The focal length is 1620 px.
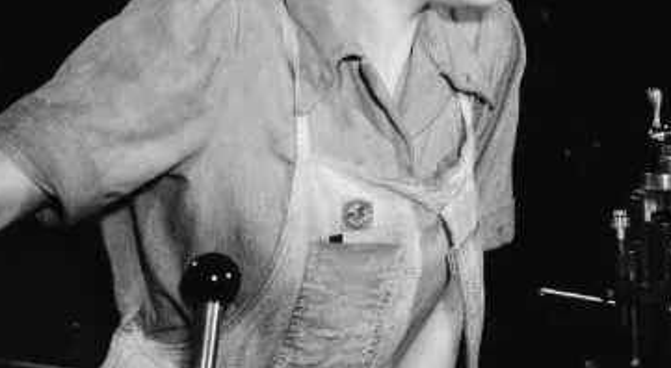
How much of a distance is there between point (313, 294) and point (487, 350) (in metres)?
1.97

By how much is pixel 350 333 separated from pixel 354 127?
9.8 inches

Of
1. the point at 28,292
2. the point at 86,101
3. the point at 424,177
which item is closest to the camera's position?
the point at 86,101

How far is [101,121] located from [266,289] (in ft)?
1.02

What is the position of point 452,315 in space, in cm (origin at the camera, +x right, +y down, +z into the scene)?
(16, 17, 216)

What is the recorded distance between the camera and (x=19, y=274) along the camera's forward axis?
195 inches

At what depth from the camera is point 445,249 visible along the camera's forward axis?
2.06m

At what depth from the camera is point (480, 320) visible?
7.17 ft

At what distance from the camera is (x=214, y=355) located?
1393mm

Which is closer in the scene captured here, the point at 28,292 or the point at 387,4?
the point at 387,4

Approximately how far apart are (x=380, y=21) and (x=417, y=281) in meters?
0.33

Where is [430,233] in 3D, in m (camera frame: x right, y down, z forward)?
(0.12, 0.06, 2.02)

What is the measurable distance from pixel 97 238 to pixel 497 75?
23.6 inches

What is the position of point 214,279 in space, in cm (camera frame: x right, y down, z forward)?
(-10, 8, 141)

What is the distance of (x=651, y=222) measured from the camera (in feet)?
8.36

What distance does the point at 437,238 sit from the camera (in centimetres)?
204

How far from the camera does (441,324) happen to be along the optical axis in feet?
7.04

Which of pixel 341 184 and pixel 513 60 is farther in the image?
pixel 513 60

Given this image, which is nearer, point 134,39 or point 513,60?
point 134,39

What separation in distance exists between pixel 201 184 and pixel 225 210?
0.04 meters

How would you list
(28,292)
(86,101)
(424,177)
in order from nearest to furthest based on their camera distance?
1. (86,101)
2. (424,177)
3. (28,292)

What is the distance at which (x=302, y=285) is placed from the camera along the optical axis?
192cm

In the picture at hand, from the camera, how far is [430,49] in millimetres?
2104
